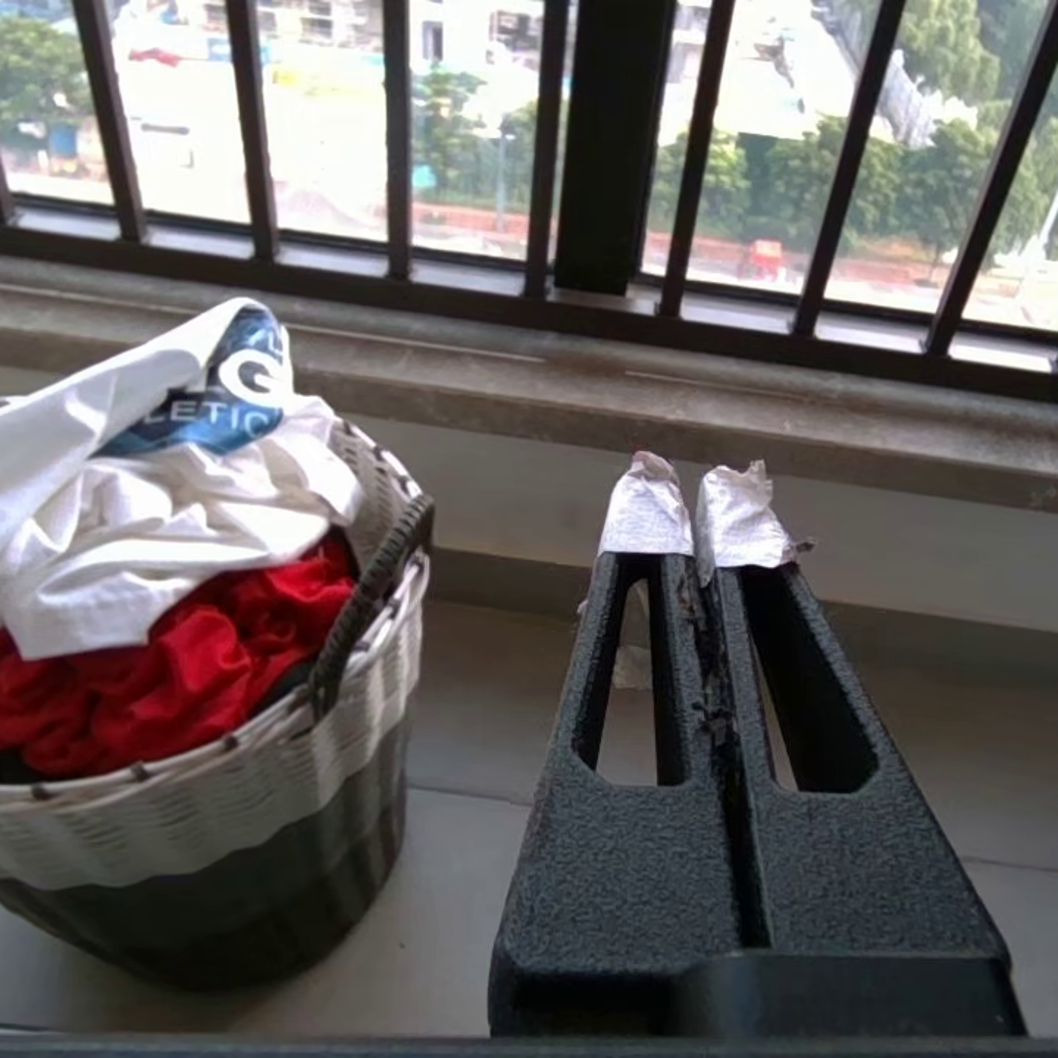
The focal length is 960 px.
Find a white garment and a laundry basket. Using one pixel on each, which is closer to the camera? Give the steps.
White garment: pixel (25, 534), depth ≈ 47.0 cm
Laundry basket: pixel (202, 861), depth ≈ 54.0 cm
Compare the depths: 47.0 < 54.0
Closer: white garment
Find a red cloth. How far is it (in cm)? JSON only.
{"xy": [97, 710], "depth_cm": 47.9}
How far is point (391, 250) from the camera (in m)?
0.91
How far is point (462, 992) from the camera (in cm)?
73.1
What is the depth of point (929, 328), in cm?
95.9
